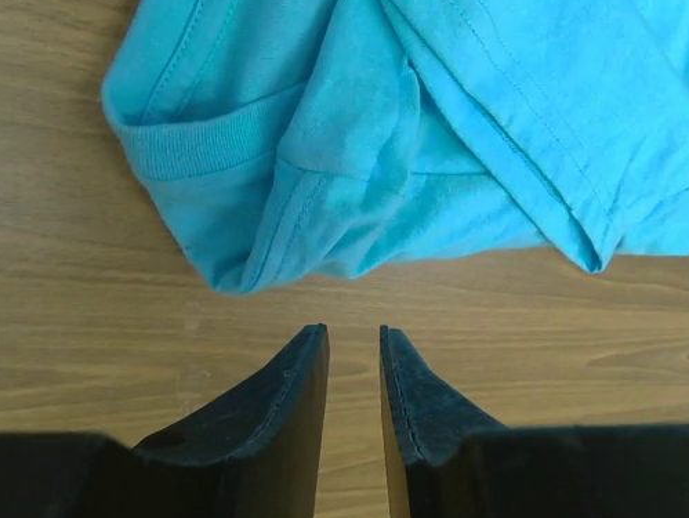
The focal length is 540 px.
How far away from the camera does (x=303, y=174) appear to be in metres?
0.162

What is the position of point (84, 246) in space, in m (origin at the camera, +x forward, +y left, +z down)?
(0.174, 0.082, -0.004)

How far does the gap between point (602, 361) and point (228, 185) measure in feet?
0.830

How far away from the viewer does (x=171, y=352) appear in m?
0.203

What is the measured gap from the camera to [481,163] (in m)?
0.194

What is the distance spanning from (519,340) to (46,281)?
213mm

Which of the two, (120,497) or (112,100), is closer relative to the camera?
(120,497)

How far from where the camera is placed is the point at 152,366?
203 mm

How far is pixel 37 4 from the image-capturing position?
14.3 centimetres

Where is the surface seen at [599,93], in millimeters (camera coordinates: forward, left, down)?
(197, -95, -62)

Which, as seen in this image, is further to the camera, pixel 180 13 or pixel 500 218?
pixel 500 218

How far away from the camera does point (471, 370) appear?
27.1 cm

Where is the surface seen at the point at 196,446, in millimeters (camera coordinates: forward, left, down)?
(71, 19, 25)

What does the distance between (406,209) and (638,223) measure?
0.119 metres

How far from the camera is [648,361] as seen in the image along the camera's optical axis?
0.332 metres

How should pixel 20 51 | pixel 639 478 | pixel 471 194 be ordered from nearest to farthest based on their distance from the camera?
1. pixel 639 478
2. pixel 20 51
3. pixel 471 194

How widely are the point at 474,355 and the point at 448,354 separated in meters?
0.017

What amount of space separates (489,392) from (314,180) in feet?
0.589

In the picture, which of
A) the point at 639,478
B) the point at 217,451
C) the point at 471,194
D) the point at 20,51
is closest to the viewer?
the point at 639,478

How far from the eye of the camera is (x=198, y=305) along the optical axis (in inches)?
7.81

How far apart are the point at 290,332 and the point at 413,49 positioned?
0.116 metres

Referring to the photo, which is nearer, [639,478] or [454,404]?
[639,478]

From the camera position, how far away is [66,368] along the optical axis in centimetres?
19.1
